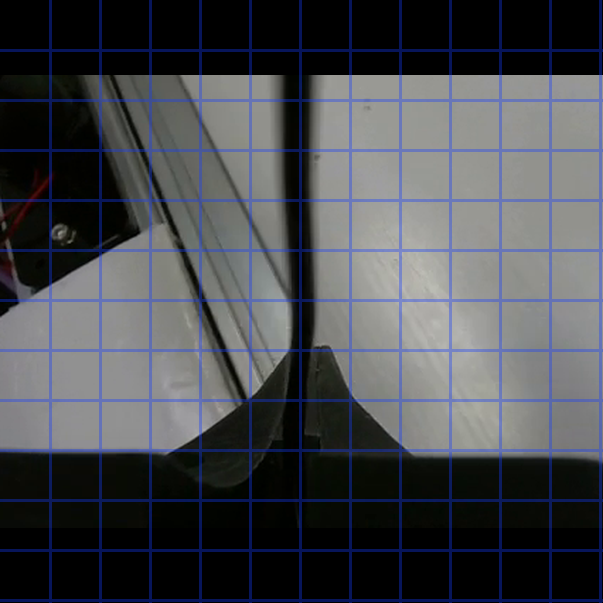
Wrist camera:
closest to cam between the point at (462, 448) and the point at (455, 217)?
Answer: the point at (462, 448)
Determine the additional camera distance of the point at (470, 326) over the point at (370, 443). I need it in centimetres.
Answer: 15.1 cm
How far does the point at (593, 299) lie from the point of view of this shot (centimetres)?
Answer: 22.2 cm
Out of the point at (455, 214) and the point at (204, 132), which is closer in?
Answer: the point at (455, 214)
